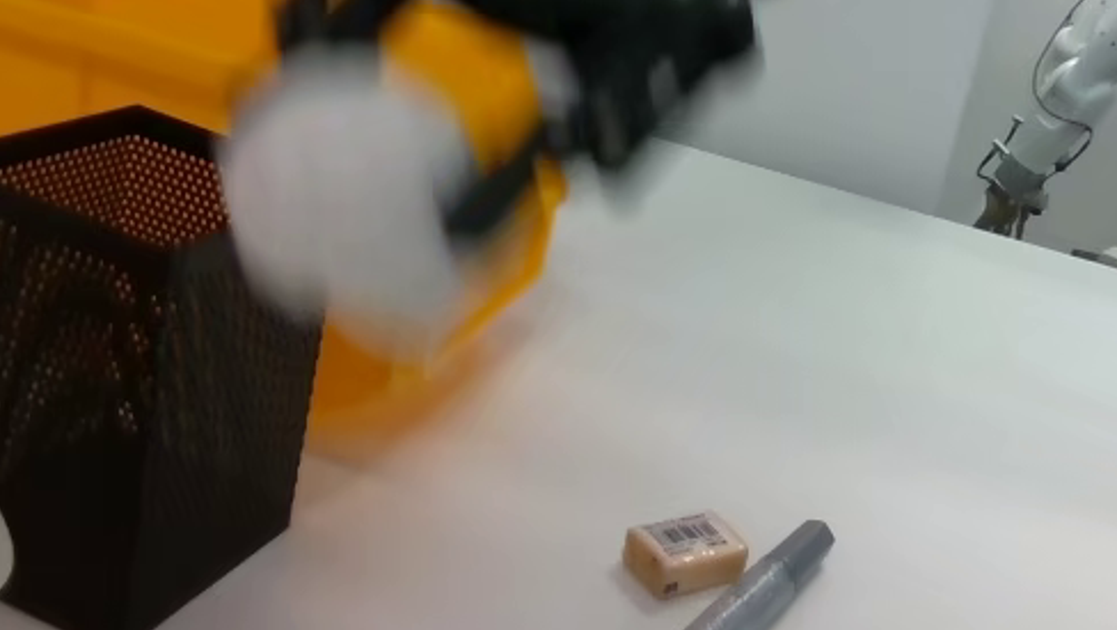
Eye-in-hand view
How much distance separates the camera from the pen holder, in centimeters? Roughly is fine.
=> I'd estimate 32 cm.
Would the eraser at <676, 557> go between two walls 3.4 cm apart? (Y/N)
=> Y
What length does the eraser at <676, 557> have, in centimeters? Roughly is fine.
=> 4 cm end to end.
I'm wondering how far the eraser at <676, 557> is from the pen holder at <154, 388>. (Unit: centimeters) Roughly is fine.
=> Estimated: 16 cm.
